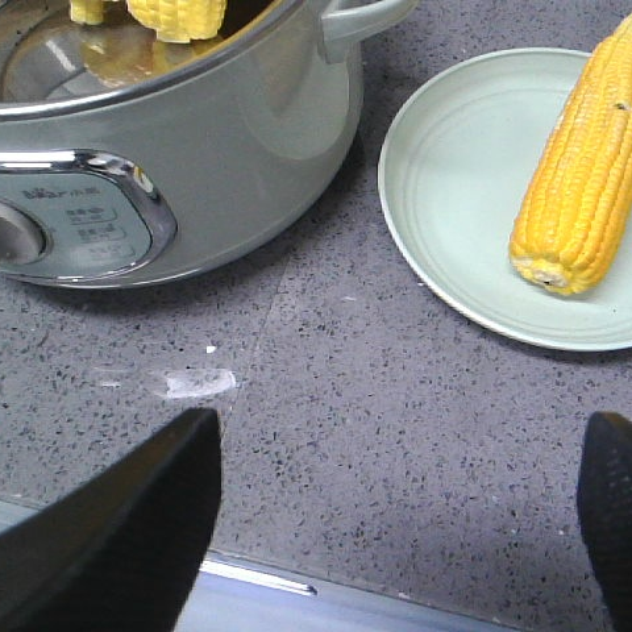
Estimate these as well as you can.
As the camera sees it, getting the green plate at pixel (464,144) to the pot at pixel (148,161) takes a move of 5 inches to the left, 1 inch down and 5 inches back.
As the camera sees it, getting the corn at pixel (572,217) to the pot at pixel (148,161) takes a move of 7 inches to the left, 1 inch up and 3 inches back.
